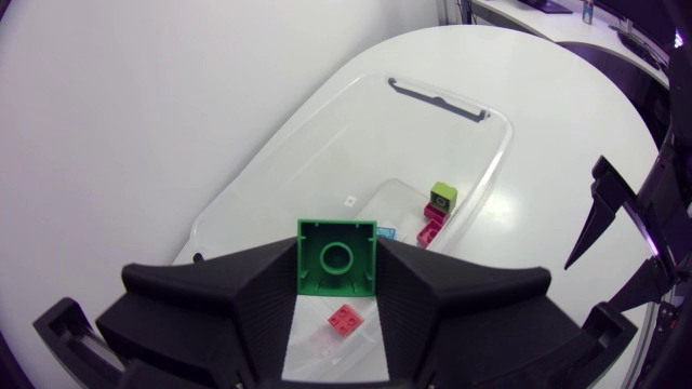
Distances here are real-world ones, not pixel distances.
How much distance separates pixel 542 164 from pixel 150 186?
0.70 metres

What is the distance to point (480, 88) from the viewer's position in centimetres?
45.6

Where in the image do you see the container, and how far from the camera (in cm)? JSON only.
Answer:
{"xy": [260, 185], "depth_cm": 24.4}

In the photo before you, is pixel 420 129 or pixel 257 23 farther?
pixel 257 23

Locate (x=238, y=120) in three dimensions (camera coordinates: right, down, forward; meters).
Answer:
(-0.209, -0.120, 0.487)

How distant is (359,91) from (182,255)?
0.47 m

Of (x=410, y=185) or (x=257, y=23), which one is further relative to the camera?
(x=257, y=23)

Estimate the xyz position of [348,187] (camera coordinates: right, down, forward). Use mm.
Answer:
(17, 15, 335)

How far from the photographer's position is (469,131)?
223 mm

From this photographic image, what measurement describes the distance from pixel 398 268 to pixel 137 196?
1.557 feet

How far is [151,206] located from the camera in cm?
37.3

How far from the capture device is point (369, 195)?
374 millimetres

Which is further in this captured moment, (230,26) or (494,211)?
(230,26)

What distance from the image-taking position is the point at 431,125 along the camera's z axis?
0.27 meters

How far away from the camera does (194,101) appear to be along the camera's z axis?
1.279 ft

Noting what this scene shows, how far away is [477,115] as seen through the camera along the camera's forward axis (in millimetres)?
203

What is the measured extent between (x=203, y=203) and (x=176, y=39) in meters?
0.34

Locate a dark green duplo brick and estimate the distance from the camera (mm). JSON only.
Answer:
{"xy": [336, 257], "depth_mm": 101}

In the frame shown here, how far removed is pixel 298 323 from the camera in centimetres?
29.3
